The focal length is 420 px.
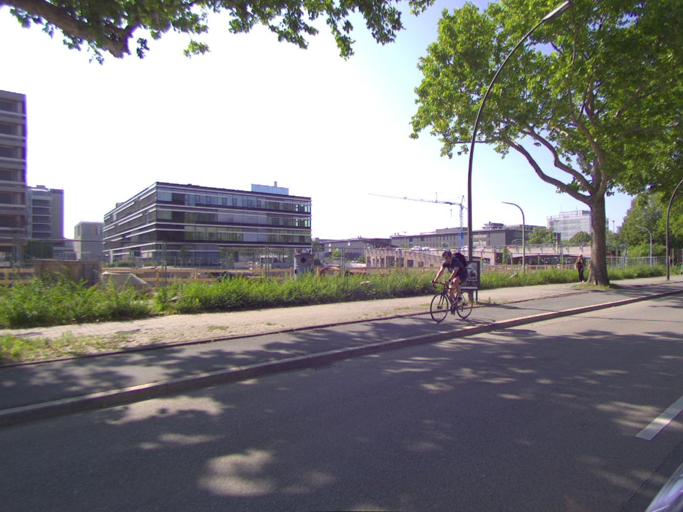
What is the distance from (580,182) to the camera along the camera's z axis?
2324 cm

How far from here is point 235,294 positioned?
12.2 m

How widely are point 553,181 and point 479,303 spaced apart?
12970 millimetres

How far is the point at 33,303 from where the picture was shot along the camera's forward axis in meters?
9.51

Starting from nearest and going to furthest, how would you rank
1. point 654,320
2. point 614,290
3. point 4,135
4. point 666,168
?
1. point 654,320
2. point 614,290
3. point 666,168
4. point 4,135

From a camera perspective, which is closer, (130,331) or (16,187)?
(130,331)

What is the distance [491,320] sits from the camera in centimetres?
1018

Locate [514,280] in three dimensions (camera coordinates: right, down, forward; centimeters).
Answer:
(894, 124, 2153)

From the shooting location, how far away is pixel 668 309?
13.1 meters

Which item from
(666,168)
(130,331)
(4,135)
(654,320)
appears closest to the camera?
(130,331)

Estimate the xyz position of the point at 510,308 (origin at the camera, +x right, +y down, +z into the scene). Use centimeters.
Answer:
(502, 150, 1242)

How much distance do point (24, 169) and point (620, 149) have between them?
89.0 metres

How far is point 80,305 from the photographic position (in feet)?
32.8

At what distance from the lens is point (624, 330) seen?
891 centimetres

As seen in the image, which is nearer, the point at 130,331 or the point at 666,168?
the point at 130,331

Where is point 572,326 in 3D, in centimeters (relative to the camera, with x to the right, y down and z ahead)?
(545, 159, 981)

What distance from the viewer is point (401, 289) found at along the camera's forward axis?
645 inches

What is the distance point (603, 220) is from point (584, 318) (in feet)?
40.5

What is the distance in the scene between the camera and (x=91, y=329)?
8.42 metres

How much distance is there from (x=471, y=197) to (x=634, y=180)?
31.5 metres

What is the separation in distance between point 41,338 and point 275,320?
424cm

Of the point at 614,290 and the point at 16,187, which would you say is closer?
the point at 614,290

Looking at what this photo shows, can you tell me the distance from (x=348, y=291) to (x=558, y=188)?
1607cm
